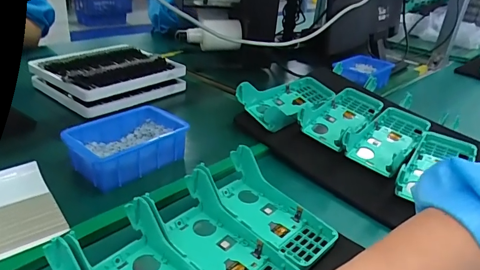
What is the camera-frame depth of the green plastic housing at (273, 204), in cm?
43.3
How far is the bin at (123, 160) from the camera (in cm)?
51.7
